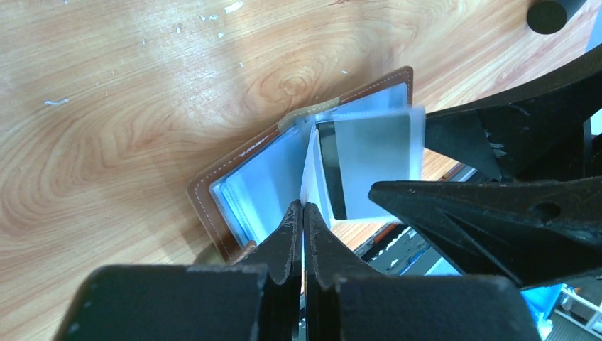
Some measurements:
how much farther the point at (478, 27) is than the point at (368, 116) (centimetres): 9.2
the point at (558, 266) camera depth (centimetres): 12.0
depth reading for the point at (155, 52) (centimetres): 12.3
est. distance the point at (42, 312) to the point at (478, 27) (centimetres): 35.2
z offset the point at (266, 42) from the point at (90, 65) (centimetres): 3.9
